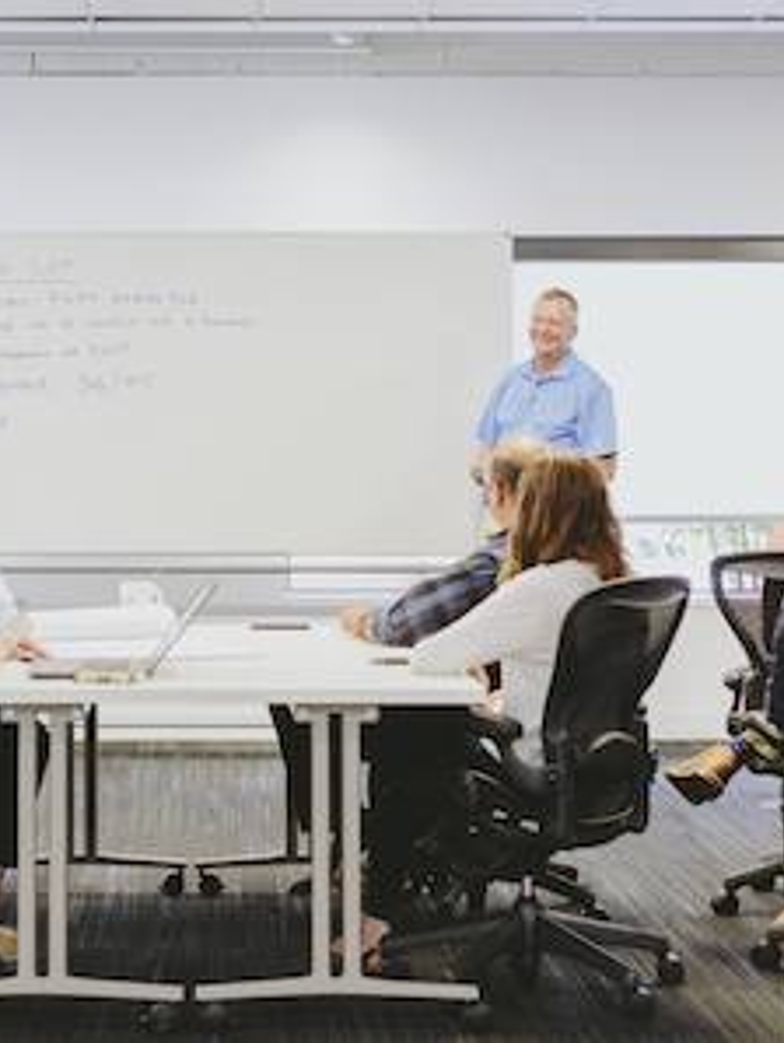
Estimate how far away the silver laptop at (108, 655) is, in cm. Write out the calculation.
Edge pixels: (32, 673), (214, 595)
Physical size ≈ 35.8 cm
Apparent size = sqrt((214 - 32)^2 + (673 - 595)^2) = 198 px
Focal length ≈ 1580 px
Depth = focal length * physical size / apparent size = 1580 * 35.8 / 198 = 285.7 cm
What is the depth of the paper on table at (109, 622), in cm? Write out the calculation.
Edge pixels: (26, 627), (175, 618)
Physical size ≈ 32.0 cm
Apparent size = sqrt((175 - 26)^2 + (627 - 618)^2) = 149 px
Depth = focal length * physical size / apparent size = 1580 * 32.0 / 149 = 339.3 cm
